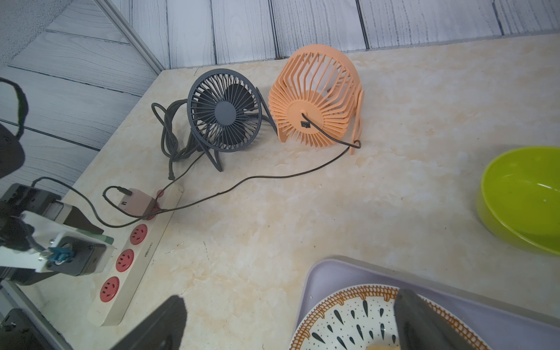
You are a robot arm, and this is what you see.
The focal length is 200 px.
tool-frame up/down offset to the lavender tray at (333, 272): 12.1 cm down.
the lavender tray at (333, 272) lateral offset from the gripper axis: 6.7 cm right.
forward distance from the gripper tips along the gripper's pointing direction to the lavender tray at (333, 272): 12.2 cm.
